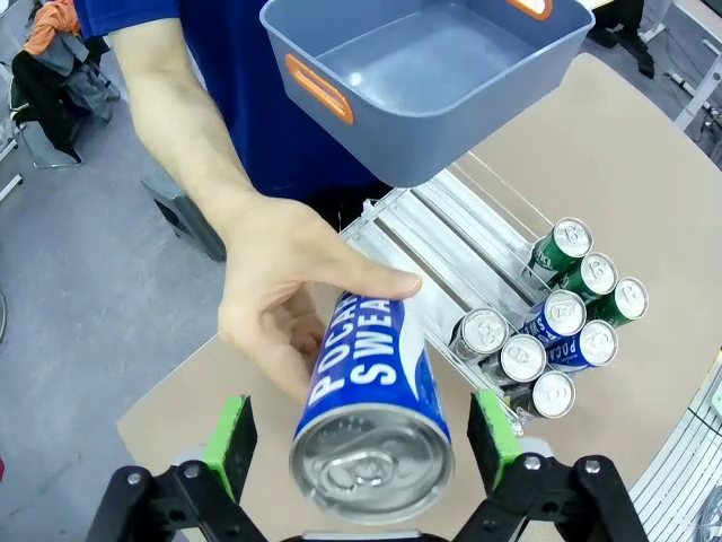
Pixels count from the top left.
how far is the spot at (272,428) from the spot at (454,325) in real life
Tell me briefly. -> Best guess: 28.6cm.
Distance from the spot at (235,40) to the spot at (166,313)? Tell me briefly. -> That's roughly 134.3cm.
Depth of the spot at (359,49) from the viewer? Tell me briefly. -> Around 37.4cm.
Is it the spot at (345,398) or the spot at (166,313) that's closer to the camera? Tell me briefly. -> Going with the spot at (345,398).
